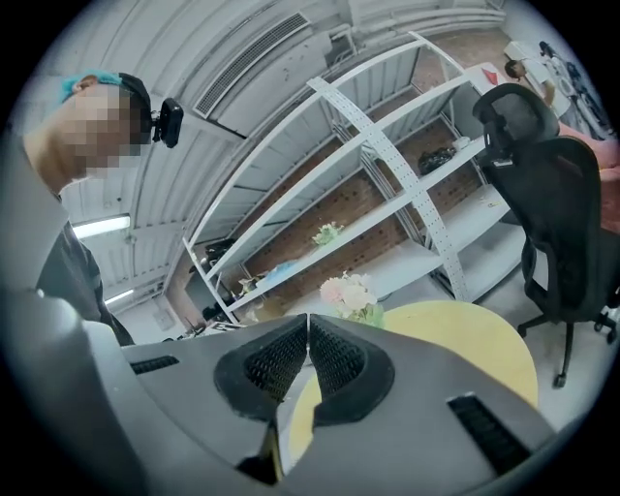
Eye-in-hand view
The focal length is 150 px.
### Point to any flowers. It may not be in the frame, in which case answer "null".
(350,293)

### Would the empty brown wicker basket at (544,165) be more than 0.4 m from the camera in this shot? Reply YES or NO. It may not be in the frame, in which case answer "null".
null

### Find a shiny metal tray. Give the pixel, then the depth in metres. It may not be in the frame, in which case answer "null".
null

